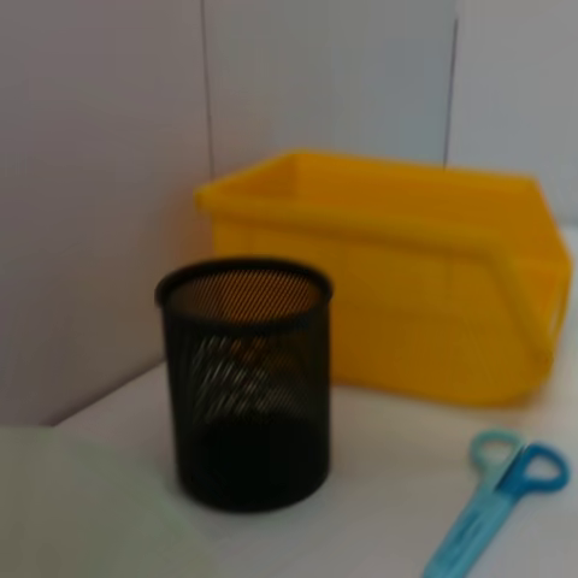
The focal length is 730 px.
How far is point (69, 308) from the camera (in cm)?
41.3
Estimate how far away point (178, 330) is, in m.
0.322
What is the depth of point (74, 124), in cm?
39.0
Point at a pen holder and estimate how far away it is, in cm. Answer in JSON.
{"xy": [247, 384], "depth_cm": 32.9}
